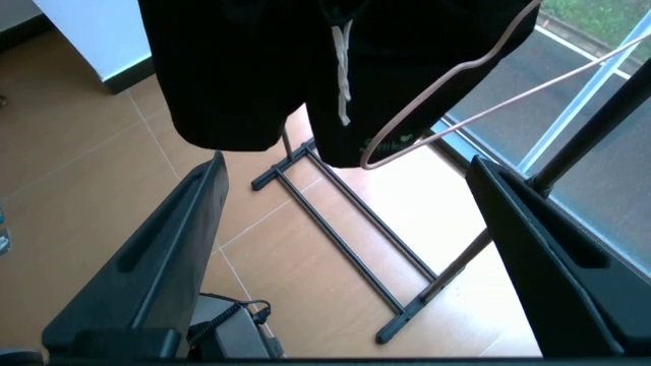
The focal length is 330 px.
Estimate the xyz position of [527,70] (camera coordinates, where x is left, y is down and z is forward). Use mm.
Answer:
(-615, -337, 969)

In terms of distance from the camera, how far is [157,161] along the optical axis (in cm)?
146.8

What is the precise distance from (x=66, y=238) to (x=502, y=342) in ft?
5.543

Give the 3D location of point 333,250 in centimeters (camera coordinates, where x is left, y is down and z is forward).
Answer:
(-3.8, 25.7, 123.7)

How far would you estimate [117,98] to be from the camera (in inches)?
65.87

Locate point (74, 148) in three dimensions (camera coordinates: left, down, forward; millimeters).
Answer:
(1190, -161, 1542)

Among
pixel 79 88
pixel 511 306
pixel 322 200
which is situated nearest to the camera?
pixel 511 306

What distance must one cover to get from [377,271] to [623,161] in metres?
0.795

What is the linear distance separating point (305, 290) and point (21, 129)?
1667 mm

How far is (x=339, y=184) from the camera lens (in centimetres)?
136.8

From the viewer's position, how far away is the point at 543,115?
1010 millimetres

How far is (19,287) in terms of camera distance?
124.1cm

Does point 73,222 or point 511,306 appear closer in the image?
point 511,306

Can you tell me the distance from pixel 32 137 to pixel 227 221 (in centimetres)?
116.0

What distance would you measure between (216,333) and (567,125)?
1181 millimetres

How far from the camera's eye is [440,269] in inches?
46.14

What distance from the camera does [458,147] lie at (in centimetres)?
132.7

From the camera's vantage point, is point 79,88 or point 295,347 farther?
point 79,88

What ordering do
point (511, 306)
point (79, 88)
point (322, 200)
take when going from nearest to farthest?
point (511, 306)
point (322, 200)
point (79, 88)

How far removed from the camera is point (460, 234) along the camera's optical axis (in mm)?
1225

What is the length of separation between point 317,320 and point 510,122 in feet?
3.185

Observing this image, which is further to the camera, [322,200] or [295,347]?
[322,200]

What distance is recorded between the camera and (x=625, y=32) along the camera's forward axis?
2.355 ft
